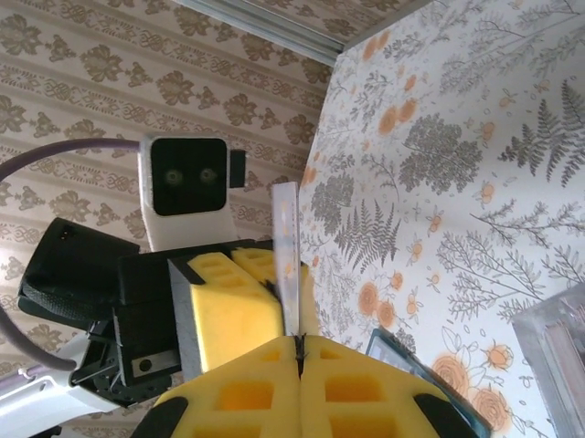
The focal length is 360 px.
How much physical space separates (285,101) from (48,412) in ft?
2.19

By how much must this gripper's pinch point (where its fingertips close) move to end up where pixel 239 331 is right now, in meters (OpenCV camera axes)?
(-0.022, 0.007, 0.040)

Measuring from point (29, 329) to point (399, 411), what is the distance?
0.81m

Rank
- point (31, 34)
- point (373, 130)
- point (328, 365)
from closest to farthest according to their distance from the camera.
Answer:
point (328, 365) → point (373, 130) → point (31, 34)

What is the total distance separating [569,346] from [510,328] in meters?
0.04

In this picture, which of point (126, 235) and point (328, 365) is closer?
point (328, 365)

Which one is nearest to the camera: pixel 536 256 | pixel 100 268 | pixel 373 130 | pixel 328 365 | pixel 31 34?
pixel 328 365

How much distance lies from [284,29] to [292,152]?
0.825 feet

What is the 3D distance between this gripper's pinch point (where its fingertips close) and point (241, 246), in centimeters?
10.1

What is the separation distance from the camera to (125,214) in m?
0.72

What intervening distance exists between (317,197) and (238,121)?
255 mm

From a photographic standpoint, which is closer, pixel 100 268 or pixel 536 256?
pixel 100 268

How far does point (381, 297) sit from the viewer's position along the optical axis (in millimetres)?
410

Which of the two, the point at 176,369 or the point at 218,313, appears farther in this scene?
the point at 176,369

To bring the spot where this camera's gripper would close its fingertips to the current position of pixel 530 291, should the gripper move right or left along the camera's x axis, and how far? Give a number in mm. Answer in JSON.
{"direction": "right", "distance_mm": 166}

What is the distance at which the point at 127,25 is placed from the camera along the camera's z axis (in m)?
0.67

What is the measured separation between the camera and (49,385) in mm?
288

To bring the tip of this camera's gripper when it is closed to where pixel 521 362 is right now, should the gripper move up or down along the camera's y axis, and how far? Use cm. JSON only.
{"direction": "down", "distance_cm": 6.5}

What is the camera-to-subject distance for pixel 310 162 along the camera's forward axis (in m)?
0.73

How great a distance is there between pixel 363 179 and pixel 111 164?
0.50m

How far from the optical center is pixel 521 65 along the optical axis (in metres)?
0.30

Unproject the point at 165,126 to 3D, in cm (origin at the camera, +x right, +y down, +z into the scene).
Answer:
(-26.1, -18.7, 71.8)

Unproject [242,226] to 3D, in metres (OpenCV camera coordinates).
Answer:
(-0.118, 0.018, 0.803)

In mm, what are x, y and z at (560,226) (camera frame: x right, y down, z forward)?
(182, 6, 242)

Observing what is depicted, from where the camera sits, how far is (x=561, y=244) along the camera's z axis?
0.24 meters

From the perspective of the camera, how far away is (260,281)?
14.8 cm

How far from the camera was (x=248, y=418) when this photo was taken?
0.06 metres
